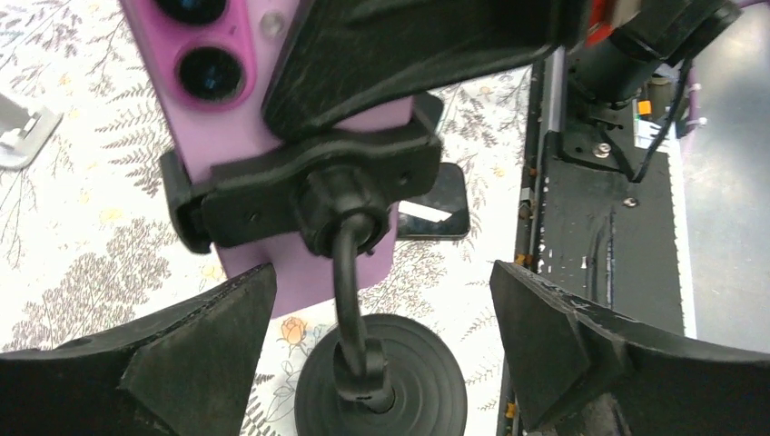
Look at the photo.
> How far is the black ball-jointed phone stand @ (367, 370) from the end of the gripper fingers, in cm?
The gap between the jaw tips and the black ball-jointed phone stand @ (367, 370) is about 4.3 cm.
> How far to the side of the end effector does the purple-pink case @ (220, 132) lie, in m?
Taken left-right from the claw, the purple-pink case @ (220, 132) is located 0.041 m left.
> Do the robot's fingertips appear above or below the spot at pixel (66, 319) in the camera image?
In the camera image, the robot's fingertips are above the spot at pixel (66, 319).
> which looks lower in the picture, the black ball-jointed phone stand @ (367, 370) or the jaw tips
The black ball-jointed phone stand @ (367, 370) is lower in the picture.
